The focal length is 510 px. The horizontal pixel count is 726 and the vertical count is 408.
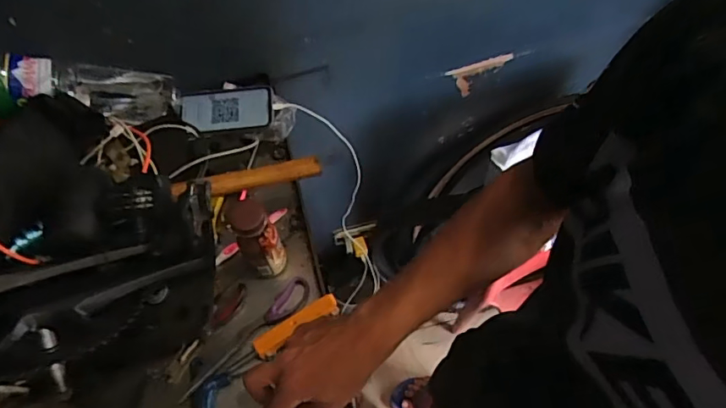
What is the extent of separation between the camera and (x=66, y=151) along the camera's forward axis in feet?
2.317

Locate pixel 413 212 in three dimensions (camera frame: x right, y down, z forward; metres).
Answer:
(0.114, 0.020, 1.155)

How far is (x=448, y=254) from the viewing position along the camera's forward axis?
1.610 feet

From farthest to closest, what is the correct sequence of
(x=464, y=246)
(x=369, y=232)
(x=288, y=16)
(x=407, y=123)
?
(x=369, y=232)
(x=407, y=123)
(x=288, y=16)
(x=464, y=246)

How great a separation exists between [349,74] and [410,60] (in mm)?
114

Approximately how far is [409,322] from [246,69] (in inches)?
22.06

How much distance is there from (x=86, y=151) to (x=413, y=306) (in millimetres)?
534

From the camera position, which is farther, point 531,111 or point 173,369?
point 531,111

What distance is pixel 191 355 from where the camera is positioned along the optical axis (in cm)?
62.8

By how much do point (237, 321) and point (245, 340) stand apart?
47 millimetres

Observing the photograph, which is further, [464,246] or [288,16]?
[288,16]

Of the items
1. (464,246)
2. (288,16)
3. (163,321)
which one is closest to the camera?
(464,246)

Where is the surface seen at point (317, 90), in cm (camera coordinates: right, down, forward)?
(-7.9, -19.8, 89.5)

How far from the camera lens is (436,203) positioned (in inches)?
43.40

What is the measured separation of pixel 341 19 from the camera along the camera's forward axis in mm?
798

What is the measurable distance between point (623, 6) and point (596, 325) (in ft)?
2.861

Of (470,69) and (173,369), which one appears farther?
(470,69)

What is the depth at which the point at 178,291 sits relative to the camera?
0.603 meters

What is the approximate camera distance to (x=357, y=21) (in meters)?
0.806

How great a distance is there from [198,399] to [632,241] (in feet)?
1.675

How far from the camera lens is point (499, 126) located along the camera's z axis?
111.5cm

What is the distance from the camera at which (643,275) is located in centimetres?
25.3

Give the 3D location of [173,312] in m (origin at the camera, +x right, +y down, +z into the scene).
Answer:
(-0.223, 0.128, 0.600)
